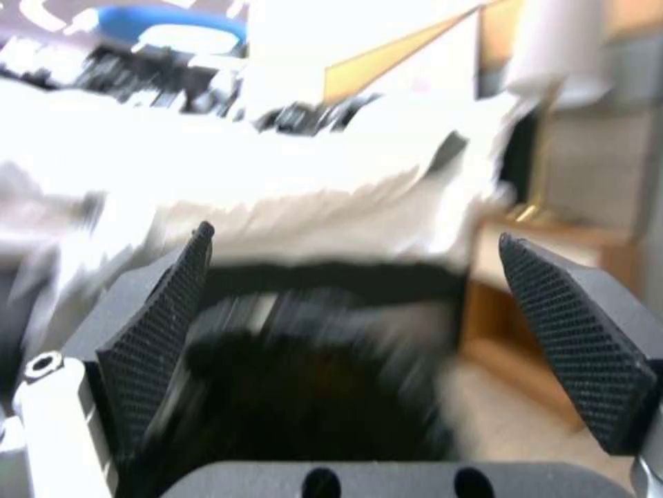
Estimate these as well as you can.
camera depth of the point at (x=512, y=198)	1298 millimeters
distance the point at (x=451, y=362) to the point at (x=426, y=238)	423 millimeters
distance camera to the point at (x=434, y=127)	1089 millimeters
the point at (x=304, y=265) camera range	895 millimeters
